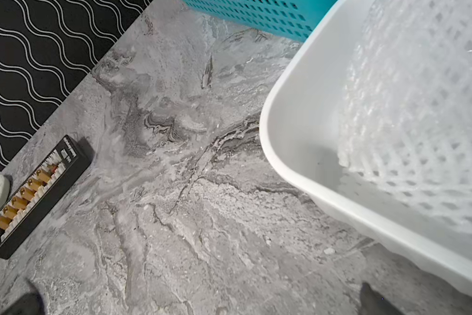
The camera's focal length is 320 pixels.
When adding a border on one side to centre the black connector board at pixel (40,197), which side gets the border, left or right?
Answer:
Left.
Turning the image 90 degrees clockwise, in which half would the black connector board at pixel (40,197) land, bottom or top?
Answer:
Top.
